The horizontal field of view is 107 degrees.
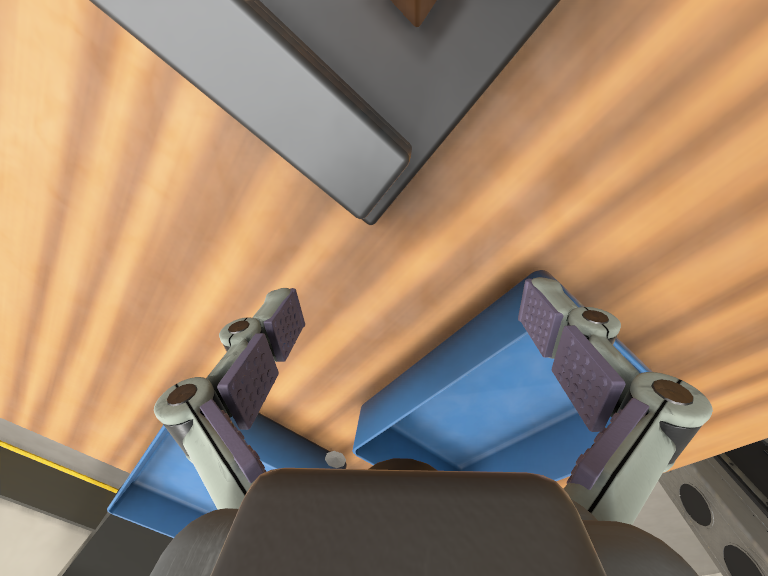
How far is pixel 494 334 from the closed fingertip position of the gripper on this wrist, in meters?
0.090

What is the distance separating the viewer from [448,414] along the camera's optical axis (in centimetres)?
28.9

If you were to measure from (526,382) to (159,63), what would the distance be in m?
0.350

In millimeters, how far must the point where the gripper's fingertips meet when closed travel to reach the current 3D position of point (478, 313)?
112

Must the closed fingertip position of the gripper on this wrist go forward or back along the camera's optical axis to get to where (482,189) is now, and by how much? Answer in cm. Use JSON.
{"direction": "forward", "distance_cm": 4.4}

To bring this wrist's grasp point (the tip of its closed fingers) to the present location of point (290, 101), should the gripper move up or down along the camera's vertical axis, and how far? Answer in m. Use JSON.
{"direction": "up", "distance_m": 0.067}

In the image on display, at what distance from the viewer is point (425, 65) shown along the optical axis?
5.17 inches

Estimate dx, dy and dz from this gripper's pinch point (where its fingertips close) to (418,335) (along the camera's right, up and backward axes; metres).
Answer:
(0.018, -0.034, -0.107)

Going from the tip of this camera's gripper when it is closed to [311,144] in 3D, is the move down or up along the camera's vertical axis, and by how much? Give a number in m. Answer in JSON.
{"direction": "up", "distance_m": 0.056}

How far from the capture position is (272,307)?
12.3 cm

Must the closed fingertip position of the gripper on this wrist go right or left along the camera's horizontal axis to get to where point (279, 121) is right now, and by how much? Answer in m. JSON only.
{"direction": "left", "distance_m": 0.046}

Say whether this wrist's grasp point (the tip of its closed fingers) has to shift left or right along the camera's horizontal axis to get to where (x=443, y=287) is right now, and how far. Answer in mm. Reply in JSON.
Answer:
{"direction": "right", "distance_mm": 35}

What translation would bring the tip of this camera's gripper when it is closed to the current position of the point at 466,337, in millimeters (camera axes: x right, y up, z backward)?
(52, -31, -81)

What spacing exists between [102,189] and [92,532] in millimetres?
3786

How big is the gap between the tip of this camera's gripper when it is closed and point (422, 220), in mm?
80

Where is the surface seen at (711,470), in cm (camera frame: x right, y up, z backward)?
(56.2, -31.3, -48.9)

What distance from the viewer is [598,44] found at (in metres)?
0.144

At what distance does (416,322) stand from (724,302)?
0.221 meters

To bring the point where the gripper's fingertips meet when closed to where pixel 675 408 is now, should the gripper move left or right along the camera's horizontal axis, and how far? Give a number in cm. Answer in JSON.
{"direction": "right", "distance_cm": 5.8}

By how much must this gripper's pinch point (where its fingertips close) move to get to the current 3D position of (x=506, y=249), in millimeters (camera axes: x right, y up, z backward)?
(75, 34, -62)
